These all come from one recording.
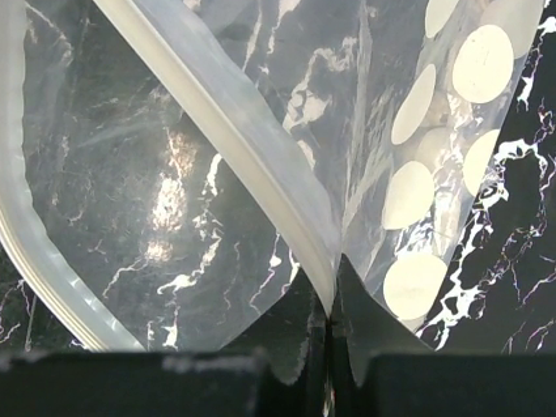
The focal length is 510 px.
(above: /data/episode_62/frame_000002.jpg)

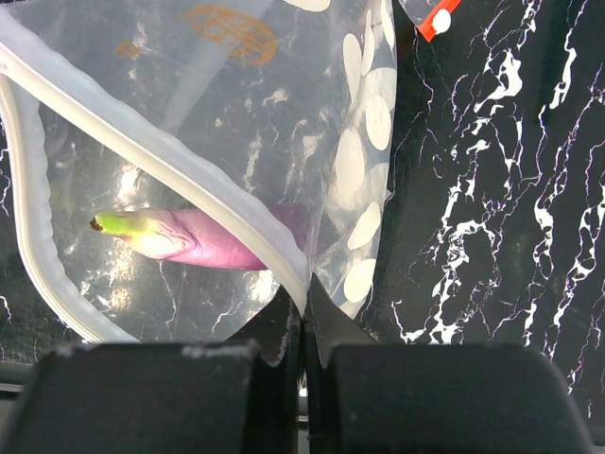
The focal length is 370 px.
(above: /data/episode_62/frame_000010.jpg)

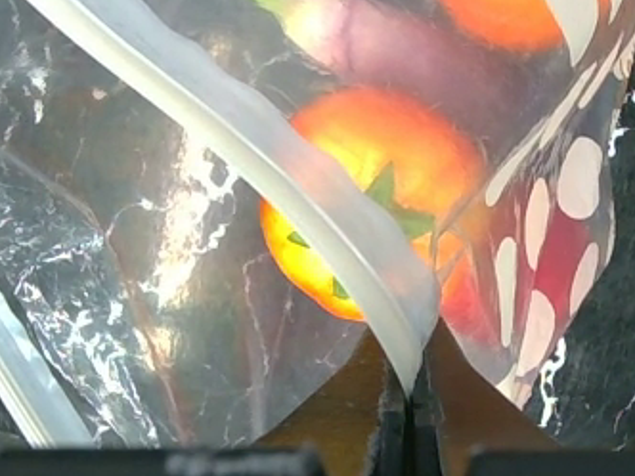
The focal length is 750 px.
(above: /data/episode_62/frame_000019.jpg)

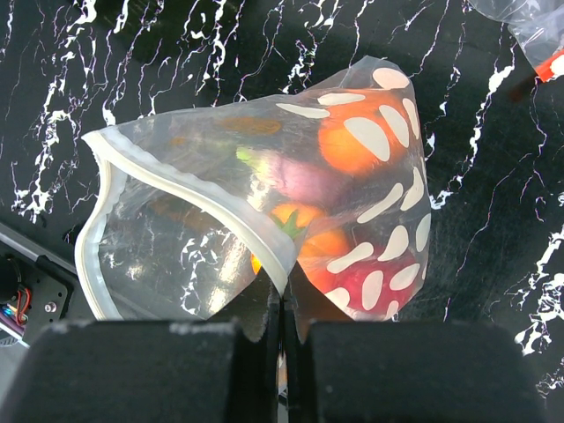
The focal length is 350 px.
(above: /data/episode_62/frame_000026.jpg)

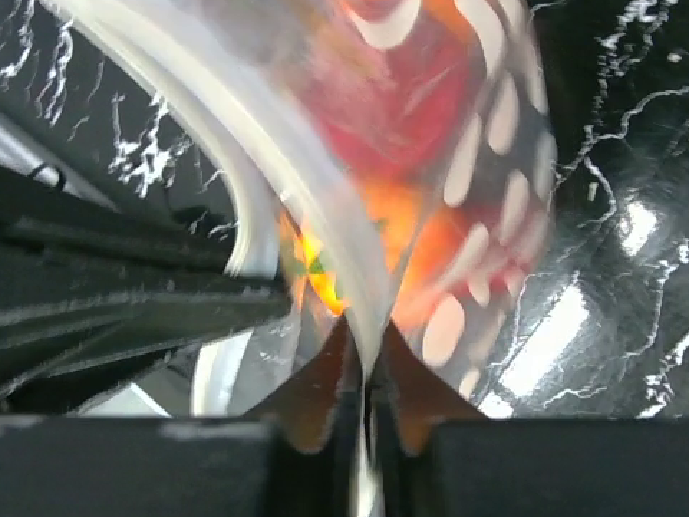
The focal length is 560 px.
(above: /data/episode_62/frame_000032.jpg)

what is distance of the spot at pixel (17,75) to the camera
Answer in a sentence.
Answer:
The spot at pixel (17,75) has a depth from the camera of 54.8 cm.
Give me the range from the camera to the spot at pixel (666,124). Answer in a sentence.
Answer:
Measured from the camera, the spot at pixel (666,124) is 32.2 cm away.
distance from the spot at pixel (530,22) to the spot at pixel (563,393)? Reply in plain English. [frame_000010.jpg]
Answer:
Straight-line distance, the spot at pixel (530,22) to the spot at pixel (563,393): 38.8 cm.
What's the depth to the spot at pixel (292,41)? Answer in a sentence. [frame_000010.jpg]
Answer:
Along the camera's viewing axis, the spot at pixel (292,41) is 30.2 cm out.
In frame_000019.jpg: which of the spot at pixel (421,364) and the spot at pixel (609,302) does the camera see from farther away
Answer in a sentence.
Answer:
Comparing the spot at pixel (421,364) with the spot at pixel (609,302), the object at greater depth is the spot at pixel (609,302).
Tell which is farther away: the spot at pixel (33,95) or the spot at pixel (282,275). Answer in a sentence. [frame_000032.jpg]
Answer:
For the spot at pixel (33,95) versus the spot at pixel (282,275), the deeper object is the spot at pixel (33,95).
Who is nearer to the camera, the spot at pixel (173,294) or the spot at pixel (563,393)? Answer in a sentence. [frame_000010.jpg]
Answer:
Comparing the spot at pixel (173,294) with the spot at pixel (563,393), the nearer to the camera is the spot at pixel (563,393).
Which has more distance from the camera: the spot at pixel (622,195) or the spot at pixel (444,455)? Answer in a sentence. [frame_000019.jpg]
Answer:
Of the spot at pixel (444,455) and the spot at pixel (622,195), the camera is farther from the spot at pixel (622,195).
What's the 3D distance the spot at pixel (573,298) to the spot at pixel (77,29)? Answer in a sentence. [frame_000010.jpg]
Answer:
As the crow flies, the spot at pixel (573,298) to the spot at pixel (77,29) is 52.4 cm.
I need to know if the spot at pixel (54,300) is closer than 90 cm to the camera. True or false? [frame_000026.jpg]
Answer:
true
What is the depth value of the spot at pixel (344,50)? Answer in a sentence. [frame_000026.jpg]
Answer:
The picture puts the spot at pixel (344,50) at a depth of 35.5 cm.
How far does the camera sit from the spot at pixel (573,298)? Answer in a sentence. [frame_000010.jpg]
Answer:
The spot at pixel (573,298) has a depth from the camera of 39.4 cm.
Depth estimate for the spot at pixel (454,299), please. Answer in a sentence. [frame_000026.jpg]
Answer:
The camera sees the spot at pixel (454,299) at a depth of 33.7 cm.
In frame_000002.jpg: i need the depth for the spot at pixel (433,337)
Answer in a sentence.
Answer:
Looking through the camera, the spot at pixel (433,337) is about 37.1 cm away.
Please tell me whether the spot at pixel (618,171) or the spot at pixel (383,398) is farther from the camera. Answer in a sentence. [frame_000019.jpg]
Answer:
Comparing how far the spot at pixel (618,171) and the spot at pixel (383,398) are from the camera, the farther is the spot at pixel (618,171).
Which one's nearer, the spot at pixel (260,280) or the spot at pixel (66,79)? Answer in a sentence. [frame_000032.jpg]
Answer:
Of the spot at pixel (260,280) and the spot at pixel (66,79), the one in front from the camera's view is the spot at pixel (260,280).
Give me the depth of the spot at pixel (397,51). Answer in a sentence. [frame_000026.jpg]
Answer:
The z-distance from the camera to the spot at pixel (397,51) is 34.2 cm.
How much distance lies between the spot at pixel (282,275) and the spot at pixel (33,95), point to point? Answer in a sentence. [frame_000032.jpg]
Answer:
The distance of the spot at pixel (282,275) from the spot at pixel (33,95) is about 51.0 cm.
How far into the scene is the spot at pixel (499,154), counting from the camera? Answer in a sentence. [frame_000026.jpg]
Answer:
Relative to the camera, the spot at pixel (499,154) sits at a depth of 32.2 cm.
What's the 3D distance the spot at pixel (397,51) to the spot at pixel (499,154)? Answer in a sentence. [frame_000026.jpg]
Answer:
The distance separating the spot at pixel (397,51) and the spot at pixel (499,154) is roughly 14.1 cm.
